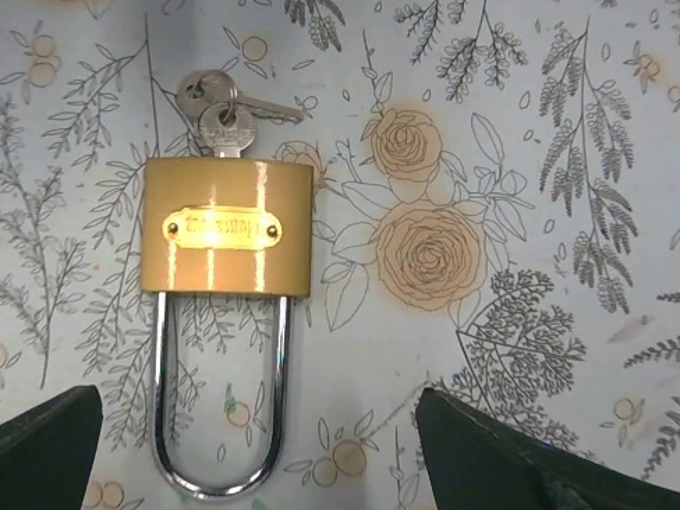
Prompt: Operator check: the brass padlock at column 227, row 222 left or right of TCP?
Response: left

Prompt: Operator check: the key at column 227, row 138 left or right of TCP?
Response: left

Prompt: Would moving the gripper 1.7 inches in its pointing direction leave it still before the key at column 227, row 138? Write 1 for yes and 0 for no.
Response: 1

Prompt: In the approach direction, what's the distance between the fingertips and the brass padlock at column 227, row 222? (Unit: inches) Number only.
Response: 2.4

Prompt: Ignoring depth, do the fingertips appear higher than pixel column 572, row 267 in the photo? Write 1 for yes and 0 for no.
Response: 0

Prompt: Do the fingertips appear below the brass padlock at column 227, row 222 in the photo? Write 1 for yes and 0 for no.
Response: 1

